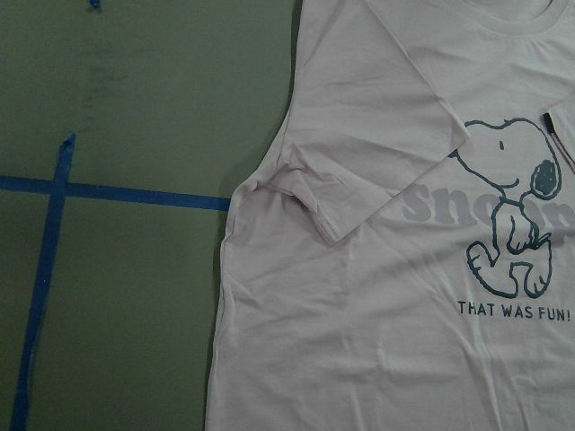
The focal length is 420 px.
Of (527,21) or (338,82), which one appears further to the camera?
(527,21)

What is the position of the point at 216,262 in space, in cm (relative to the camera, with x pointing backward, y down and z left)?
(-31.2, 3.3, 5.3)

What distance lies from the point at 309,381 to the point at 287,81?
242 mm

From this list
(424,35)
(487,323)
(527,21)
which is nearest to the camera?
(487,323)

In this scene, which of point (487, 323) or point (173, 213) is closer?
point (173, 213)

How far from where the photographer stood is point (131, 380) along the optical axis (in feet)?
0.929

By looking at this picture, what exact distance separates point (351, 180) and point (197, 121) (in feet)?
0.437

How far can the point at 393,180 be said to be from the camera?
0.353 m

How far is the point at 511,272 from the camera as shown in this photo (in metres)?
0.363

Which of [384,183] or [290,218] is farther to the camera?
[384,183]

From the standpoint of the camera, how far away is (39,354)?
0.900 ft

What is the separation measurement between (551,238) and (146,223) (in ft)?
1.146

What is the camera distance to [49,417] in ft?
0.880

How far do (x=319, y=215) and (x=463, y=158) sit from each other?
0.149m

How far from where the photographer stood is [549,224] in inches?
15.00

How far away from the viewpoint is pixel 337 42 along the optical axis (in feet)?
1.223

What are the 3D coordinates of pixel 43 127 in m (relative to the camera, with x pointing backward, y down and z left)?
(-0.304, -0.066, 0.178)

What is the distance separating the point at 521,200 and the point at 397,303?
15.9 cm

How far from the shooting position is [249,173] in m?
0.331

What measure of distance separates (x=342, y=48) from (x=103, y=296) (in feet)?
0.930

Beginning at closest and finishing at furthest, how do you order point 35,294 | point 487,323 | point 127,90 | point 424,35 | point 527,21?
point 35,294, point 127,90, point 487,323, point 424,35, point 527,21

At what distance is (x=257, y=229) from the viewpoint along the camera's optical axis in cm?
32.2

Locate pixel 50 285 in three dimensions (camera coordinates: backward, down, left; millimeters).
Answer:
(-284, 46, 161)
